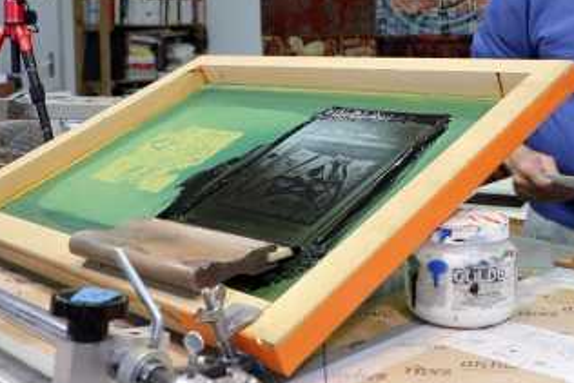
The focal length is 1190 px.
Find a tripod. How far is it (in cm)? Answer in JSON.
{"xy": [17, 24], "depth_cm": 244.4}
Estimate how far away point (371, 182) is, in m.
1.53
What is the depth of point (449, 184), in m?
1.45
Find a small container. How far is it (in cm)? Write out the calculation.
Location: (465, 271)
Edges: (436, 324), (498, 213)
Apparent size = √((498 − 436)² + (324 − 213)²) = 127 px
Physical size ≈ 15.6 cm
Depth = focal length × physical size / apparent size = 1190 × 15.6 / 127 = 146.2 cm
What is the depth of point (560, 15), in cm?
201.2
